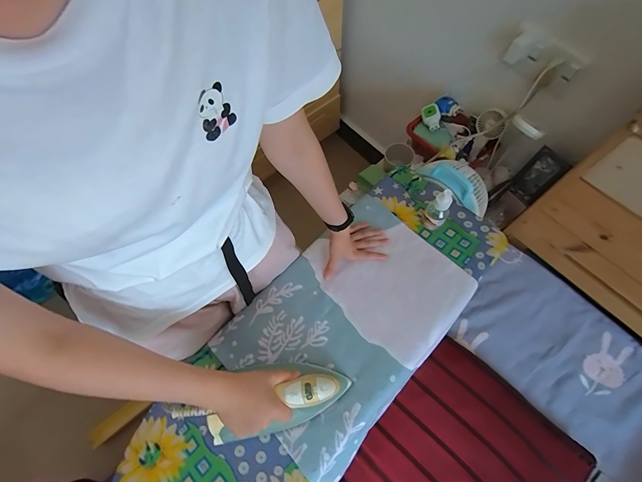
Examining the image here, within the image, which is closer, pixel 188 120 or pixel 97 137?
pixel 97 137

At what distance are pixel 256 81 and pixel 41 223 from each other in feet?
0.66

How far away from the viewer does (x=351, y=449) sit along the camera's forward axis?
54.6cm

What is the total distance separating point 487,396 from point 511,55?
2.558 feet

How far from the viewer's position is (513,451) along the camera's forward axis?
637 millimetres

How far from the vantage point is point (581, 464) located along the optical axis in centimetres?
63.8

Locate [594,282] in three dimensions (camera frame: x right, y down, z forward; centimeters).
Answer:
(65.8, 10.0, 73.9)

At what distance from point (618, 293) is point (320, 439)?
0.74 meters

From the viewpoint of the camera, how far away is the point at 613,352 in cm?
73.2

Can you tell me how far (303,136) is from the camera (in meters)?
0.40

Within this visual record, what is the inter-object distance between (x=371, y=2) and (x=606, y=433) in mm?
1438

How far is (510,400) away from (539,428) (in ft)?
0.24

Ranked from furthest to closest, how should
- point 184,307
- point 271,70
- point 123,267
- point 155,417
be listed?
1. point 155,417
2. point 184,307
3. point 123,267
4. point 271,70

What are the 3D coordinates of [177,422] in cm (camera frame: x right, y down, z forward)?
(-25.5, 32.3, 54.5)

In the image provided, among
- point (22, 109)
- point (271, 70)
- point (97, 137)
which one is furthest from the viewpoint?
point (271, 70)

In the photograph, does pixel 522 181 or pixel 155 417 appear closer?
pixel 155 417

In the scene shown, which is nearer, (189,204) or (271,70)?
(271,70)

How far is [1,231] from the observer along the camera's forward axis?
0.21m

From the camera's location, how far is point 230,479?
0.51 metres

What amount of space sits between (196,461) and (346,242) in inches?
18.17

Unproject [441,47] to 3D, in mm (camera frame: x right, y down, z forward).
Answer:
(375, -602, 956)

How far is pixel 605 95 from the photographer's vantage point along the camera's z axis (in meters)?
0.59

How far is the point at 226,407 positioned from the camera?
1.338 ft
